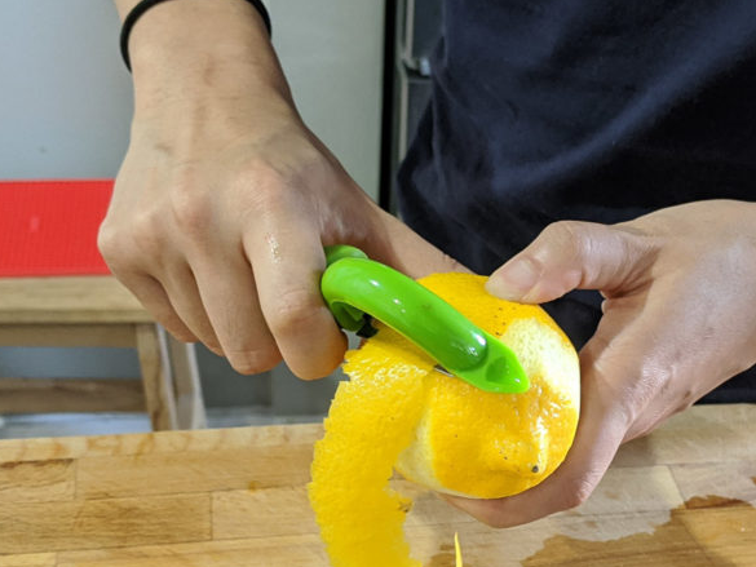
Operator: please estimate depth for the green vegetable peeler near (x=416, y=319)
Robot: 53.7 cm.
